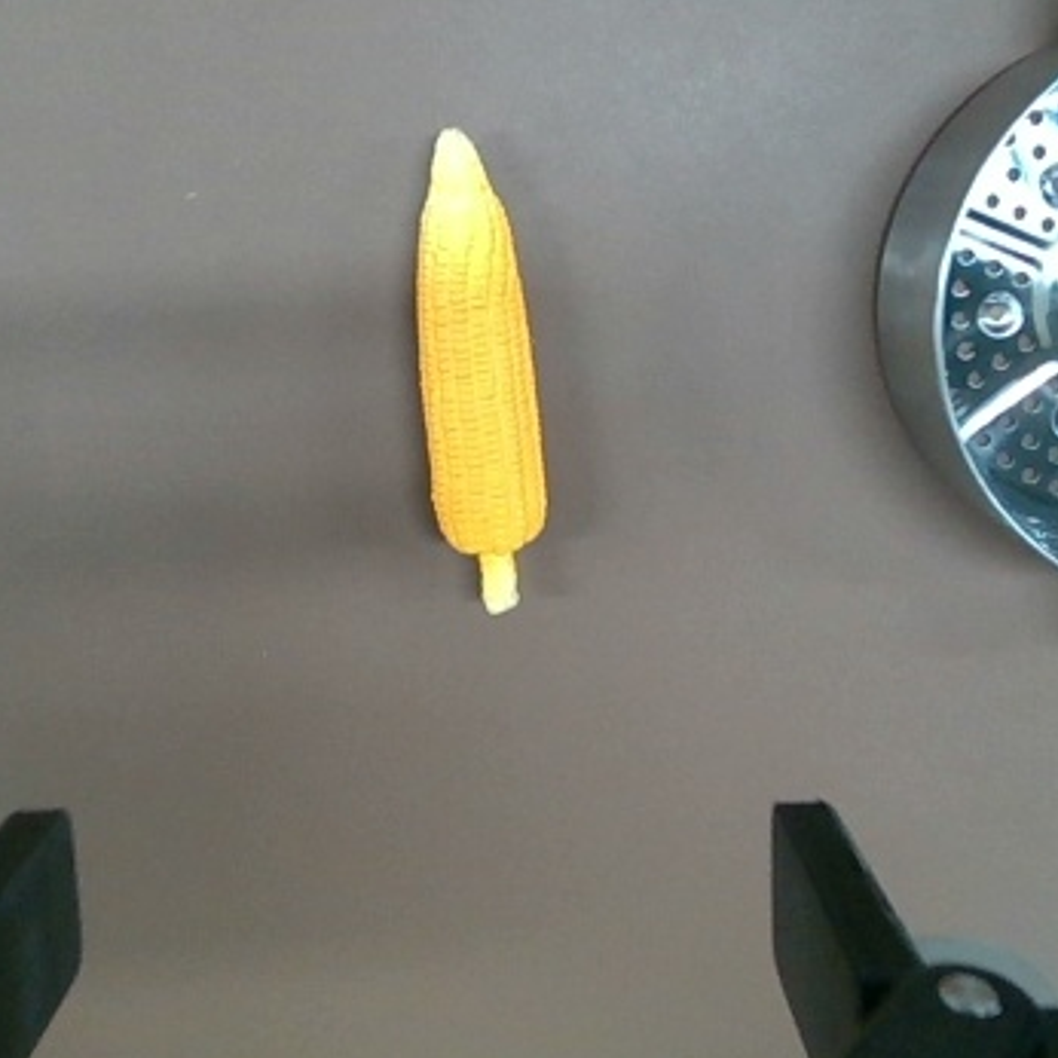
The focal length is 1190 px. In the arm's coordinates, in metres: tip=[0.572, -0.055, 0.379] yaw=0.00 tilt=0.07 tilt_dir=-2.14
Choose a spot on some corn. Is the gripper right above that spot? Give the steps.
Corn: pixel (475, 340)
Where the gripper would land: (500, 398)
Gap right in the picture ~ -0.010 m
Gap up in the picture ~ 0.025 m
Picture right, in the arm's axes = (cos(yaw), sin(yaw)) = (cos(0.00), sin(0.00)) = (1.000, 0.000)
Picture up, in the arm's axes = (-sin(yaw), cos(yaw)) = (0.000, 1.000)
Move = gap right * picture right + gap up * picture up = -0.010 * (1.000, 0.000) + 0.025 * (0.000, 1.000) = (-0.010, 0.025) m
Target = tip + move = (0.572, -0.055) + (-0.010, 0.025) = (0.562, -0.030) m
Distance to move = sqrt((-0.010)**2 + 0.025**2) = 0.027 m
Lined up (within 0.02 m)? 0.027 >= 0.02, so no
